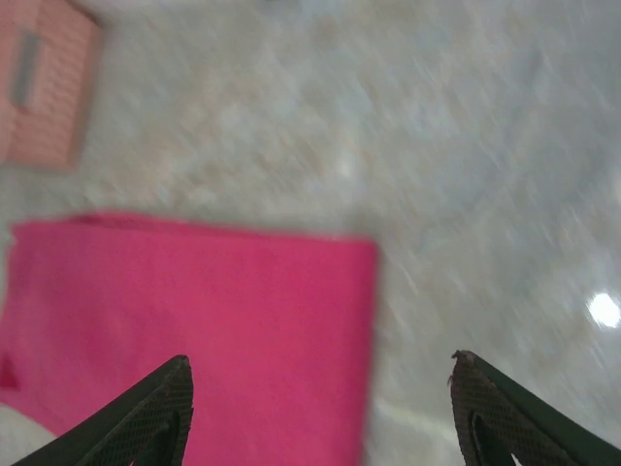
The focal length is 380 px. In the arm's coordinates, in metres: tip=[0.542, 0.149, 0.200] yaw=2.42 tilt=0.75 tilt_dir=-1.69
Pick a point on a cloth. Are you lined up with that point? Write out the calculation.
Cloth: pixel (114, 293)
Spot straight below the gripper: (448, 320)
Gap right in the picture ≈ -0.330 m
Gap up in the picture ≈ 0.020 m
Picture right, in the arm's axes = (cos(yaw), sin(yaw)) = (cos(2.42), sin(2.42)) = (-0.751, 0.661)
Picture up, in the arm's axes = (-sin(yaw), cos(yaw)) = (-0.661, -0.751)
Move = gap right · picture right + gap up · picture up = -0.330 · (-0.751, 0.661) + 0.020 · (-0.661, -0.751) = (0.235, -0.233) m
Target = tip + move = (0.542, 0.149) + (0.235, -0.233) = (0.777, -0.084) m
Length of the move = √(0.235² + (-0.233)²) = 0.331 m
Lined up (within 0.02 m)? 0.331 ≥ 0.02, so no
